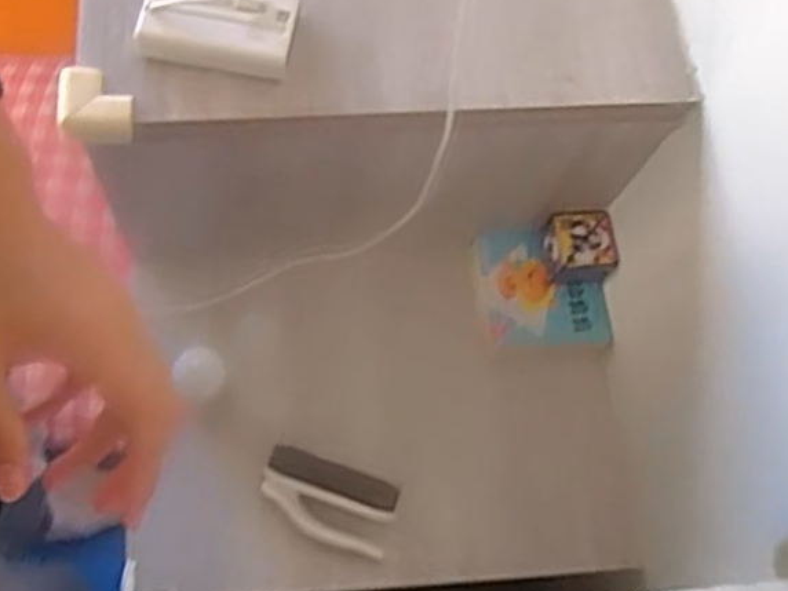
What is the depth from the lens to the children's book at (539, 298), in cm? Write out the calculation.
Opposite edges: (475, 288), (604, 288)
Real size across the line of sight ≈ 13.2 cm
Size in the image = 604 - 475 = 129 px
Focal length ≈ 930 px
Depth = focal length · real size / size in the image = 930 · 13.2 / 129 = 95.2 cm
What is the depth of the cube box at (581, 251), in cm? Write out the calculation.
Opposite edges: (542, 247), (618, 247)
Real size across the line of sight ≈ 7.7 cm
Size in the image = 618 - 542 = 76 px
Depth = focal length · real size / size in the image = 930 · 7.7 / 76 = 94.2 cm
